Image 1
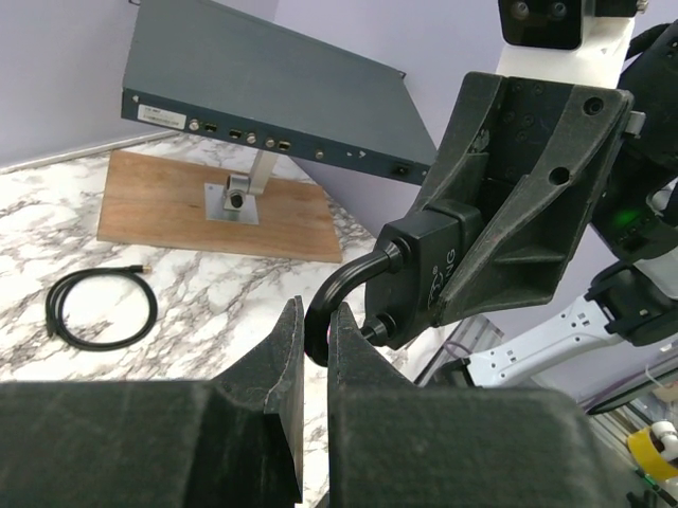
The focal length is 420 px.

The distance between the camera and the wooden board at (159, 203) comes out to 29.3in.
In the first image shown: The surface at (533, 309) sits 33.6in from the camera.
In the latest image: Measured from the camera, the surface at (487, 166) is 8.7in away.
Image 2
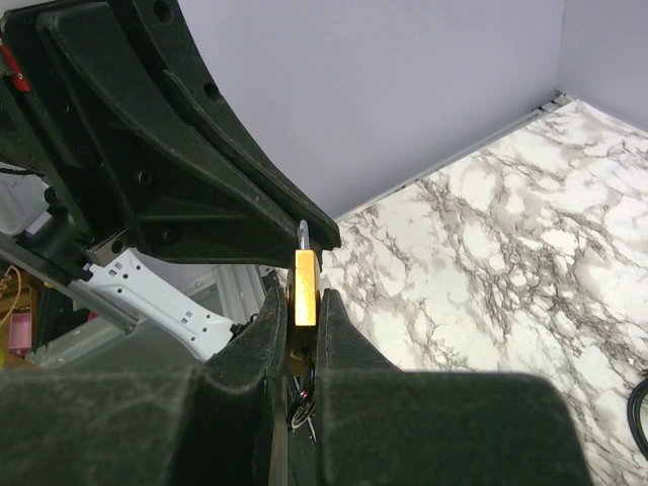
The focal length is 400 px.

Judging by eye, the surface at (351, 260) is 29.3in from the camera.
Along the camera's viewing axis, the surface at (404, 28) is 25.5in out.
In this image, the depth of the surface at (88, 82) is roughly 5.0in.
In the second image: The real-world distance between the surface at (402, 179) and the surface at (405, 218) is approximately 5.3in.
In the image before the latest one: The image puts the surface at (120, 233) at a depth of 26.5in.
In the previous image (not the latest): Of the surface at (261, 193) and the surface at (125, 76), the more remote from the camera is the surface at (261, 193).
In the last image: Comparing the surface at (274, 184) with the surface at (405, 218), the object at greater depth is the surface at (405, 218).
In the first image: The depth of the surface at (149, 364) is 22.6in.
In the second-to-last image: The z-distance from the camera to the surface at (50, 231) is 25.0in.
